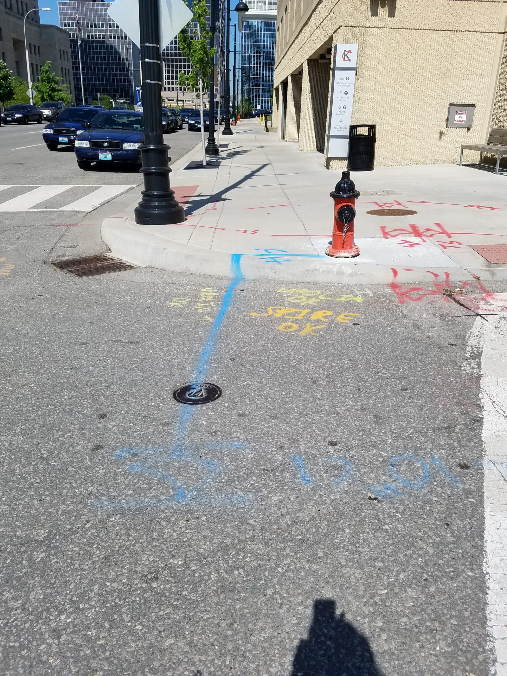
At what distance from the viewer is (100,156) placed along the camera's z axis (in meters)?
15.4

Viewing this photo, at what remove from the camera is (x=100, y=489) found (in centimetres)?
279

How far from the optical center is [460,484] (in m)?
2.83

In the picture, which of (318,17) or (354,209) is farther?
(318,17)

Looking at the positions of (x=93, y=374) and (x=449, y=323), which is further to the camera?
(x=449, y=323)

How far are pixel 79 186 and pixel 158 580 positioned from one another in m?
12.8

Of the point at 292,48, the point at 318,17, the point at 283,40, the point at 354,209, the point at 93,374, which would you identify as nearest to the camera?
the point at 93,374

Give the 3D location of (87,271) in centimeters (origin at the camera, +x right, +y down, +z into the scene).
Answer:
(-210, -84, 691)

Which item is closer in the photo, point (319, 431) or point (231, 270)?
point (319, 431)

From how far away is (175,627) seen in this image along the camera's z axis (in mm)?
2027

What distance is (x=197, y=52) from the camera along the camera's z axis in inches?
604

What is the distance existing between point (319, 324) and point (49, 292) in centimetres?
306

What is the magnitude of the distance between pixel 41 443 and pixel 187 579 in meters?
1.41

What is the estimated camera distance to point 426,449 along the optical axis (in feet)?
10.3

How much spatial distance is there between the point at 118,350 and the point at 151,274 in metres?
2.44

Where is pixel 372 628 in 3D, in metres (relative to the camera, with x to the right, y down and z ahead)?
(0.44, 1.08, 2.03)

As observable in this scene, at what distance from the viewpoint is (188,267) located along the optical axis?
22.3 feet

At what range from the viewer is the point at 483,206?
9977mm

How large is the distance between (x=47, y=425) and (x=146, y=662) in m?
1.84

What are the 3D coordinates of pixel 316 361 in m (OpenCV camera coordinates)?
(0.50, 0.18, 4.30)

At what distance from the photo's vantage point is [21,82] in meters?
70.9

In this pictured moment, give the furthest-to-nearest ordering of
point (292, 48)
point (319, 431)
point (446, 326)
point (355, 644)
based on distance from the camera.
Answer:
1. point (292, 48)
2. point (446, 326)
3. point (319, 431)
4. point (355, 644)

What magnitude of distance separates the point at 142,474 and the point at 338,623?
4.23 ft
